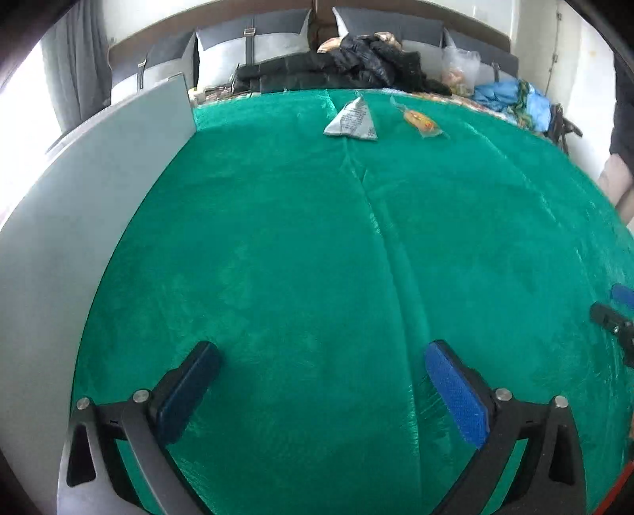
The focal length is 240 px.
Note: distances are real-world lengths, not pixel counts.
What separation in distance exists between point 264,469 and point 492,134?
532 mm

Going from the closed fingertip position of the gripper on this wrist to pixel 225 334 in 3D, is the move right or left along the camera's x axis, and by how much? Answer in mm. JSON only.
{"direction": "left", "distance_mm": 50}

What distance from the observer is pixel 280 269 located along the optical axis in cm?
14.4

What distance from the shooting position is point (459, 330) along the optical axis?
117 mm

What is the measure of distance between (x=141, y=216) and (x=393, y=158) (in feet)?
0.833

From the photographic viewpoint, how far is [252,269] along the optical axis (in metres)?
0.144

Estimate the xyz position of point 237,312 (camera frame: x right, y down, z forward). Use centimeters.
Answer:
(-4.5, 2.2, 12.8)

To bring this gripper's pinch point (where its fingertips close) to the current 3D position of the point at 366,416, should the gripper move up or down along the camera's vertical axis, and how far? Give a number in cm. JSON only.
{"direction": "down", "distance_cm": 3.1}

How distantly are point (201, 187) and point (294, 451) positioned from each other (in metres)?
0.217

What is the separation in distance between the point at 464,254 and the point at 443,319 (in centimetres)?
5.6

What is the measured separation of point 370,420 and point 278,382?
47 mm

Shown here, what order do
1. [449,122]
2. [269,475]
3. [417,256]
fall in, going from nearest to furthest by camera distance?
1. [269,475]
2. [417,256]
3. [449,122]

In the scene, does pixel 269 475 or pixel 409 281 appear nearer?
pixel 269 475

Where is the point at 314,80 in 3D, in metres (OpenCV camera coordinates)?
(-0.019, -0.672, 0.662)

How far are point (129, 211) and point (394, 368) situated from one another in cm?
25.1

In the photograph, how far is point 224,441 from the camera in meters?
0.088

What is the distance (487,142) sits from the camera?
0.907 ft

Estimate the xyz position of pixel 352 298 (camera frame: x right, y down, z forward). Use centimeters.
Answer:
(1.8, 1.4, 13.2)

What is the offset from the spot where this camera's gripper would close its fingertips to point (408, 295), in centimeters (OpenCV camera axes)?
(5.1, -2.2, 0.1)

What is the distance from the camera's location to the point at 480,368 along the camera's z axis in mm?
104

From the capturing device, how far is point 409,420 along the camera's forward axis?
0.305 feet

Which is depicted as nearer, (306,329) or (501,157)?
(306,329)

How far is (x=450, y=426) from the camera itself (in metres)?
0.088

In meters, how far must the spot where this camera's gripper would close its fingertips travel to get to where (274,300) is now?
0.031

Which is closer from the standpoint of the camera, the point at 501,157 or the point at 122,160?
the point at 122,160

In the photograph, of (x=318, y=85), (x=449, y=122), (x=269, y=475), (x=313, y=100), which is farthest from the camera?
(x=318, y=85)

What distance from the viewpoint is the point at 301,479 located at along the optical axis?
79mm
